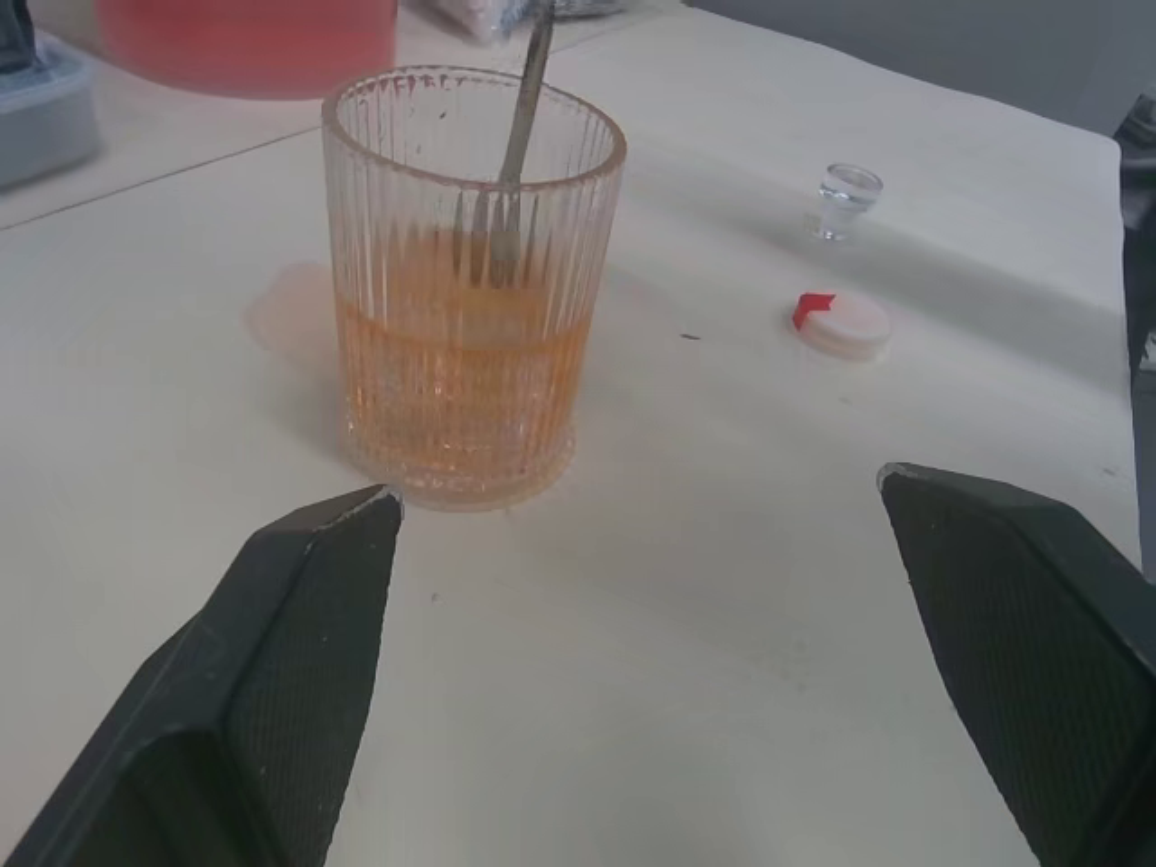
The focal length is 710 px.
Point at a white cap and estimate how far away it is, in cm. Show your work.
Position in the image: (840, 324)
Edge pixels: (798, 308), (888, 338)
Size in the image = √((888 − 798)² + (338 − 308)²) = 95 px
Physical size ≈ 3.8 cm
Depth = focal length × physical size ÷ size in the image = 710 × 3.8 ÷ 95 = 28.4 cm
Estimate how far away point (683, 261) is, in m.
0.322
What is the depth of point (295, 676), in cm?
6.6
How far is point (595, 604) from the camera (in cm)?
18.4
